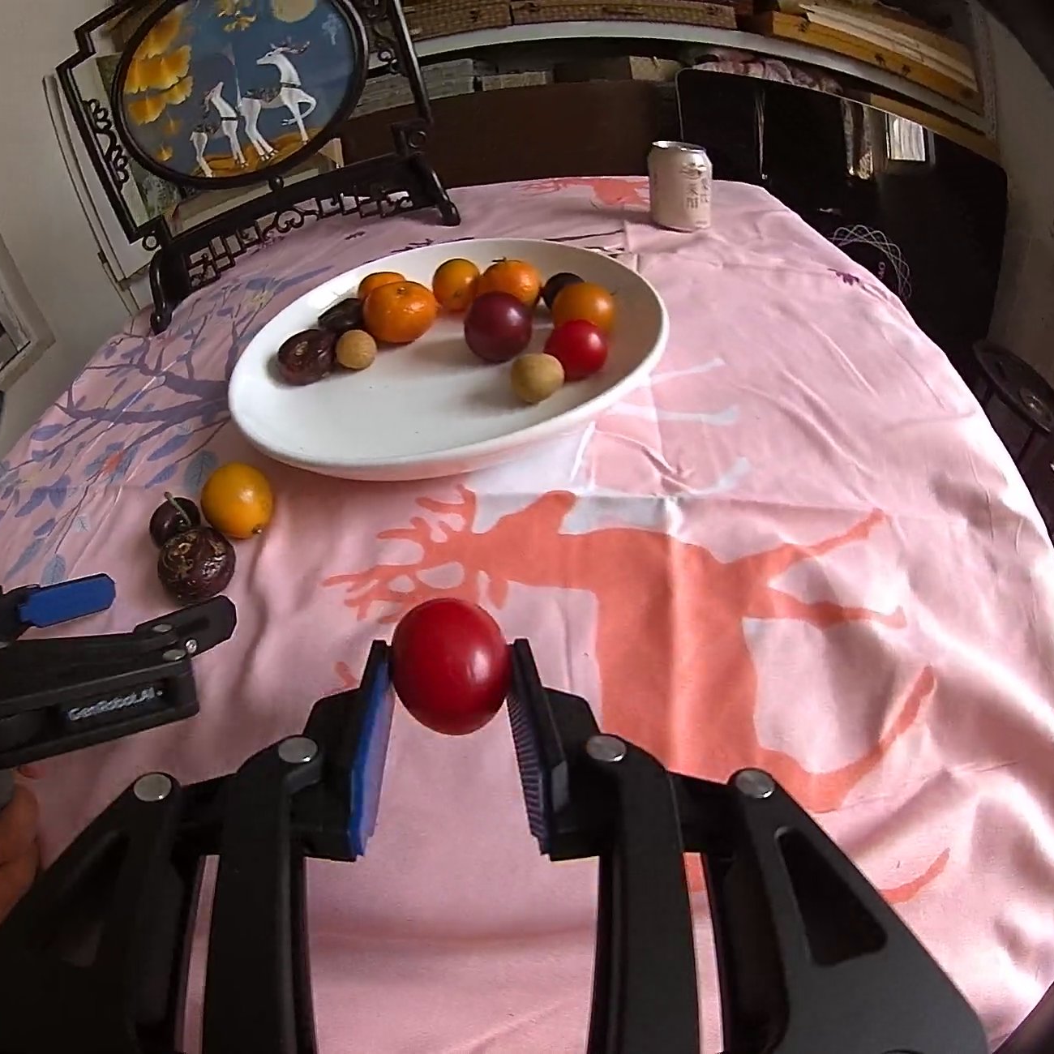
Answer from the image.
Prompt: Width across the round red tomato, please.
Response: Looks like 2.8 cm.

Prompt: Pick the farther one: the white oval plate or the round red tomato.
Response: The white oval plate is the more distant one.

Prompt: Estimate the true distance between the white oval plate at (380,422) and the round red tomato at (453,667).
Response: Just about 17.7 cm.

